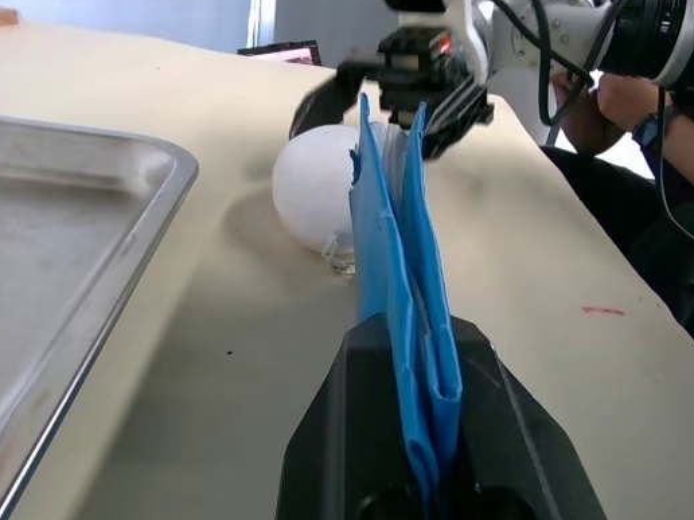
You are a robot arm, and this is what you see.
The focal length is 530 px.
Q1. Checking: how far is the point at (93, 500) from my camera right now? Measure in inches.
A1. about 5.1 inches

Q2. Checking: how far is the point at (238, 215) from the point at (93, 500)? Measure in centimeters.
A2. about 16.4 centimeters

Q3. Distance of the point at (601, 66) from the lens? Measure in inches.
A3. about 13.3 inches

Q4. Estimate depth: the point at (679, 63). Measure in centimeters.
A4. about 32.3 centimeters

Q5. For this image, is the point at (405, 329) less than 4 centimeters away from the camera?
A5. no

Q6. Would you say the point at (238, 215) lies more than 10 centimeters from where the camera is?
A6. yes

